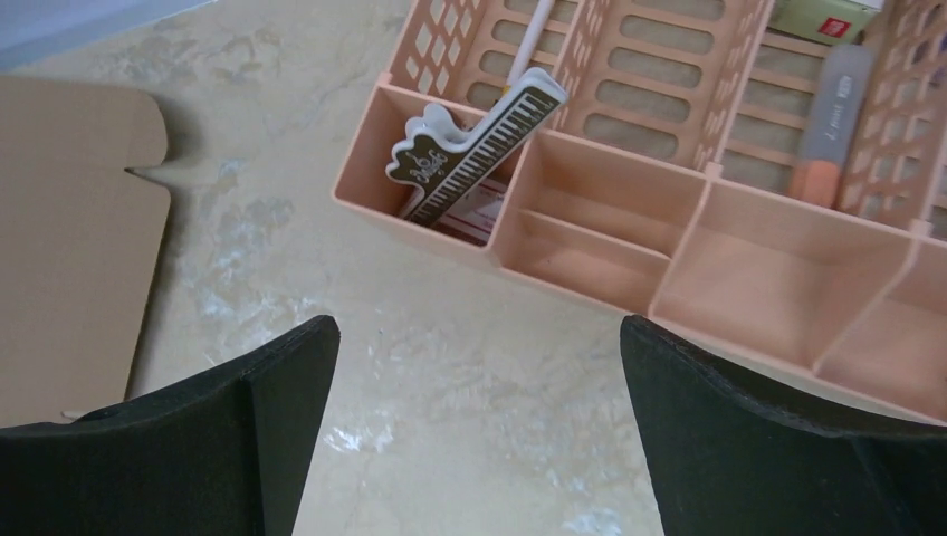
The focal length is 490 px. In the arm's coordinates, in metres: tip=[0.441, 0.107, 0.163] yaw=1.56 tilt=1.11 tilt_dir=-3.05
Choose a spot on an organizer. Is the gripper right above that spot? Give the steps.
Organizer: at (652, 226)
Spot straight below the gripper: (529, 349)
Offset right in the image ~ 0.074 m
Offset up in the image ~ 0.068 m
Image right, in the arm's axes = (cos(yaw), sin(yaw)) = (cos(1.56), sin(1.56)) = (0.011, 1.000)
Image up, in the arm's axes = (-sin(yaw), cos(yaw)) = (-1.000, 0.011)
Move = offset right * image right + offset up * image up = 0.074 * (0.011, 1.000) + 0.068 * (-1.000, 0.011) = (-0.067, 0.075) m
Target = tip + move = (0.441, 0.107) + (-0.067, 0.075) = (0.374, 0.182) m
Length of the move = sqrt((-0.067)**2 + 0.075**2) = 0.101 m
Lined up (within 0.02 m)? 0.101 >= 0.02, so no
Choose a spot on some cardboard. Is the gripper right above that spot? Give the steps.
Cardboard: at (84, 212)
Spot straight below the gripper: (529, 349)
Offset right in the image ~ -0.332 m
Offset up in the image ~ 0.103 m
Image right, in the arm's axes = (cos(yaw), sin(yaw)) = (cos(1.56), sin(1.56)) = (0.011, 1.000)
Image up, in the arm's axes = (-sin(yaw), cos(yaw)) = (-1.000, 0.011)
Move = offset right * image right + offset up * image up = -0.332 * (0.011, 1.000) + 0.103 * (-1.000, 0.011) = (-0.107, -0.331) m
Target = tip + move = (0.441, 0.107) + (-0.107, -0.331) = (0.334, -0.224) m
Length of the move = sqrt((-0.107)**2 + (-0.331)**2) = 0.348 m
Lined up (within 0.02 m)? 0.348 >= 0.02, so no
